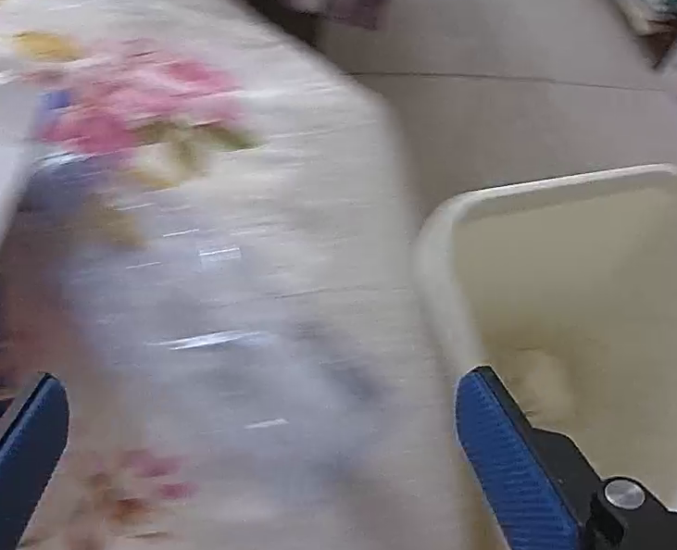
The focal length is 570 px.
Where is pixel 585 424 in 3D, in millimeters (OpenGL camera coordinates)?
(223, -135, -466)

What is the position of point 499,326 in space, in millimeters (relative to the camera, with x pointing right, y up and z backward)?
(126, -41, -433)

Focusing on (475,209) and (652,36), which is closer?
(475,209)

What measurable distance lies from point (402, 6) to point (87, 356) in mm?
736

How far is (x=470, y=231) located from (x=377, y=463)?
0.13 metres

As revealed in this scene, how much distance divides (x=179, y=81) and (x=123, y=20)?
6.6cm

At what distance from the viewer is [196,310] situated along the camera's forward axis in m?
0.23

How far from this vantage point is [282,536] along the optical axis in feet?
0.65

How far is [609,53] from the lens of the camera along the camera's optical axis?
0.82 m

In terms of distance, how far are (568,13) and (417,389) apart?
0.88m

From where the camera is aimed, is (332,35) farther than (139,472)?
Yes

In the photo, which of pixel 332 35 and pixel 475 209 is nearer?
pixel 475 209

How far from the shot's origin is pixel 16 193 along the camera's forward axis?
7.57 inches

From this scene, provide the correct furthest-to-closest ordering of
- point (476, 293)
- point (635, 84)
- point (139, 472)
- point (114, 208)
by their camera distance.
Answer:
point (635, 84)
point (476, 293)
point (114, 208)
point (139, 472)

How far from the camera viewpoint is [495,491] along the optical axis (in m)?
0.10

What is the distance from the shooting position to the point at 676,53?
75.7cm

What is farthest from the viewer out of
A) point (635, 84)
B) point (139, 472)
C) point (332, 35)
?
point (635, 84)

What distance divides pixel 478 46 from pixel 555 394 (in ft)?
1.74

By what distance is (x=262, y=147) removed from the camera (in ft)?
0.91

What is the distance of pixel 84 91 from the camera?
27.3cm

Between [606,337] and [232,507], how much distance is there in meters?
0.35

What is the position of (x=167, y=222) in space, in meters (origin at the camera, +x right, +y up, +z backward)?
(-0.077, 0.023, -0.248)

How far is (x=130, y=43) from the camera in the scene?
0.983 feet
